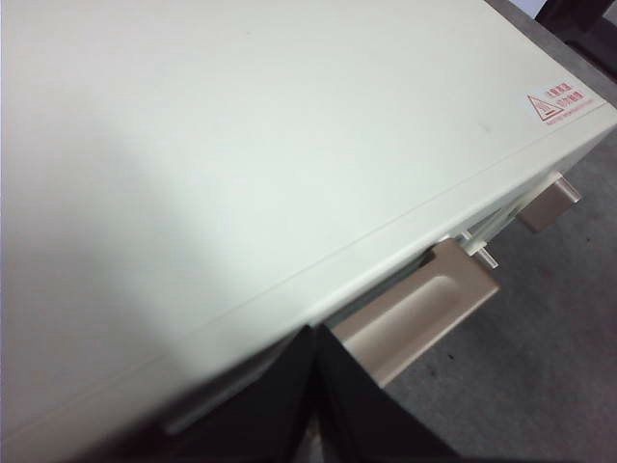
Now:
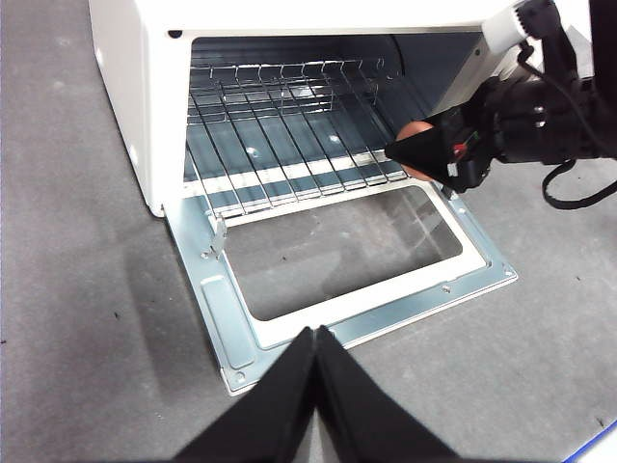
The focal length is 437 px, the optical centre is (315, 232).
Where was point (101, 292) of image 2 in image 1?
out of view
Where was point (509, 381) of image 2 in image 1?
out of view
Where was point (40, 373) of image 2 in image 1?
out of view
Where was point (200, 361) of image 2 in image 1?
out of view
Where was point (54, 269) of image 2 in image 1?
out of view
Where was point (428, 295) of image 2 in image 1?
out of view
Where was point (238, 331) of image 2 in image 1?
out of view
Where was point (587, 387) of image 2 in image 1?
out of view
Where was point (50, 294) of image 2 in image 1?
out of view
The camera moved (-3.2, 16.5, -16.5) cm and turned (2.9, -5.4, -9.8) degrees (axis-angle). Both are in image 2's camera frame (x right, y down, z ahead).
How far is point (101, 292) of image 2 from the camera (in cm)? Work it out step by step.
Match in image 1: out of view, so can't triangulate
Depth ≈ 34.4 cm
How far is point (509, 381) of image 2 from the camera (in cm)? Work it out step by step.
Match in image 1: out of view, so can't triangulate
Depth ≈ 40.4 cm
